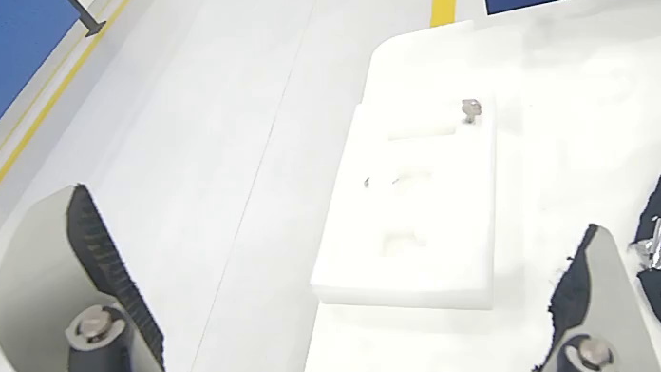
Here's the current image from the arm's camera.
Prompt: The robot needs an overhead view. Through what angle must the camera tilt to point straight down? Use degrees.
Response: 46°

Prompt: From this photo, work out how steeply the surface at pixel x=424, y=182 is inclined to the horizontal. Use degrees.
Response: 3°

